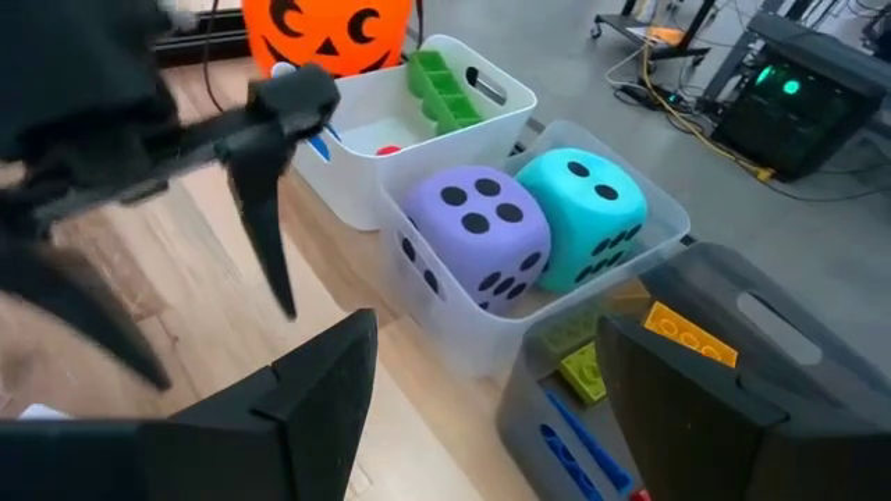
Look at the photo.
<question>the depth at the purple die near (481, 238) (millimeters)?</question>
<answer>I'd estimate 264mm.</answer>
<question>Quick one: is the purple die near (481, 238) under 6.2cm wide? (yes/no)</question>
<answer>no</answer>
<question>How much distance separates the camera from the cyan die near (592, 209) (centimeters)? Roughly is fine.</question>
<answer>I'd say 30cm.</answer>
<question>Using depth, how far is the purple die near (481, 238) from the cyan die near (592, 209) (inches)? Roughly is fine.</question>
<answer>Straight line: 3in.</answer>
